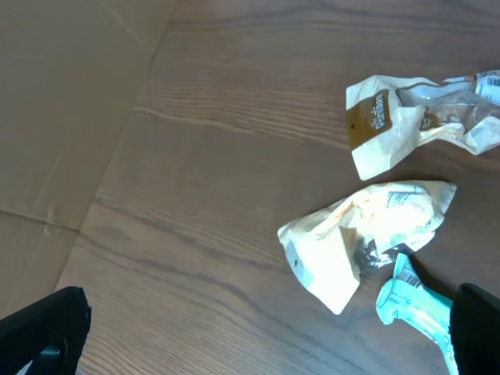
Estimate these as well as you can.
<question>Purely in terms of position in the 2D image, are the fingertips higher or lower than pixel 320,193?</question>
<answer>lower</answer>
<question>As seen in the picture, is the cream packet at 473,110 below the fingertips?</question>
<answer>no</answer>
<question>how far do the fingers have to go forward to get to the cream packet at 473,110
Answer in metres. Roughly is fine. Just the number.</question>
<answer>0.30</answer>
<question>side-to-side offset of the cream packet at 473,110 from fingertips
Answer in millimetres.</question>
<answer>right 250</answer>
